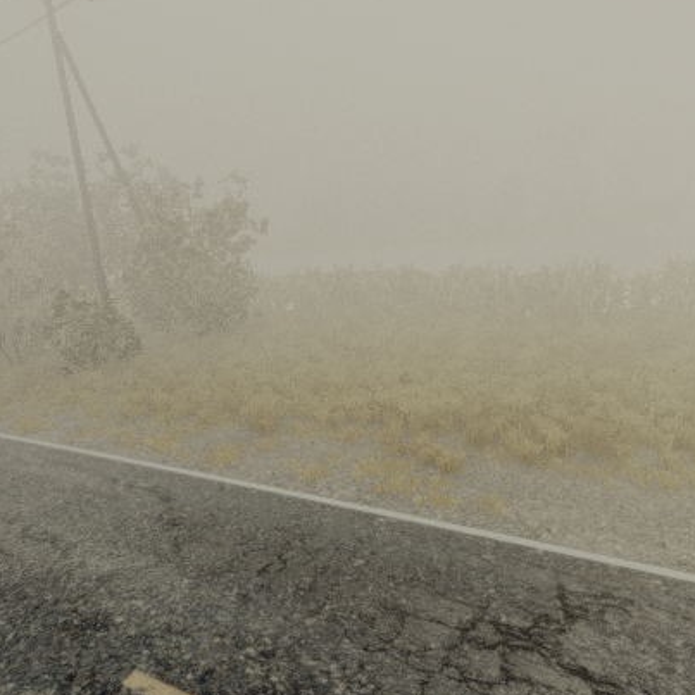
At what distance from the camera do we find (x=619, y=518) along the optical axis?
7.14 metres

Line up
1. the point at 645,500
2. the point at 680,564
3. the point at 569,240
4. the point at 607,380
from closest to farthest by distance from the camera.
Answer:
the point at 680,564
the point at 645,500
the point at 607,380
the point at 569,240

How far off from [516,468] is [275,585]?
449 cm

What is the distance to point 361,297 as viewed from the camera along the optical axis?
24.1 m

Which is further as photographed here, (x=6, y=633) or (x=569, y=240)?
(x=569, y=240)

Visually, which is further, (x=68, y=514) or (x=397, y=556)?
(x=68, y=514)

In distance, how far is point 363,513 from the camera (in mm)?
7814

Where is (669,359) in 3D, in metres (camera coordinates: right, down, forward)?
(7.36, 0.29, 12.10)

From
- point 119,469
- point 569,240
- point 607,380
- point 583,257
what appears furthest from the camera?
point 569,240

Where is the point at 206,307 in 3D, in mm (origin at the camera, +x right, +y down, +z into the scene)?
(-5093, -1376, 20739)

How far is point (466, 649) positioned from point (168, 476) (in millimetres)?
6417

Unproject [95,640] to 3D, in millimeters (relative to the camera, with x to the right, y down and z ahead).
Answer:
(-2656, 3127, 5830)

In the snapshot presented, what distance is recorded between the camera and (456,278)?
23.0 m

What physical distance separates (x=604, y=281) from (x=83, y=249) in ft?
73.0

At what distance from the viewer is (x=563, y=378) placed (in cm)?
1219

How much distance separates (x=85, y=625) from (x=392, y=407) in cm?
720

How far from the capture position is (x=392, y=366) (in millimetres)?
13829

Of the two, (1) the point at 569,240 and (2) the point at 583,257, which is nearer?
(2) the point at 583,257

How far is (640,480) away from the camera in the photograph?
7994mm
